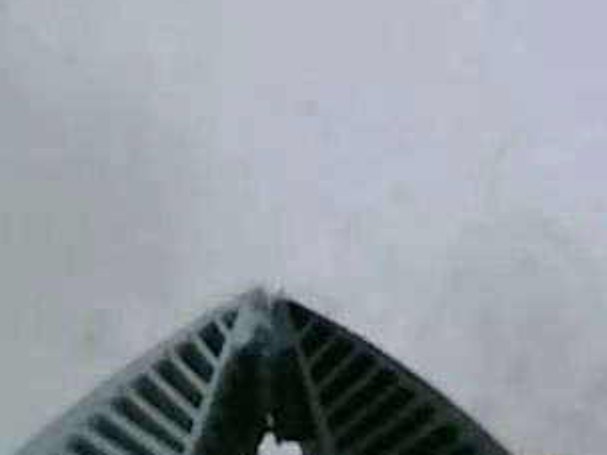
Operator: Estimate, in the real 3D scene, the distance from the spot at 317,19 to the spot at 183,435. Tell me briefly.
Robot: Approximately 13.8 cm.
Operator: How much is the distance from the spot at 495,91 to the spot at 141,281? Tell me briefly.
Robot: Straight line: 9.3 cm.
Operator: So how far is the spot at 29,209 from the spot at 501,157? Tell me briefly.
Robot: ~10.8 cm
Operator: Along the viewing direction, how far away is the spot at 495,91? Tell me briefly.
Robot: Roughly 21.4 cm.
Operator: Checking: how far is the spot at 317,19 from my camera right now? Answer in a sentence.
Robot: It's 21.6 cm away.
Operator: depth from camera for the spot at 183,435
Tell me briefly.
Robot: 9.9 cm, roughly.
Operator: For this image, determine the depth of the spot at 501,157. Tell me briefly.
Robot: About 21.1 cm.
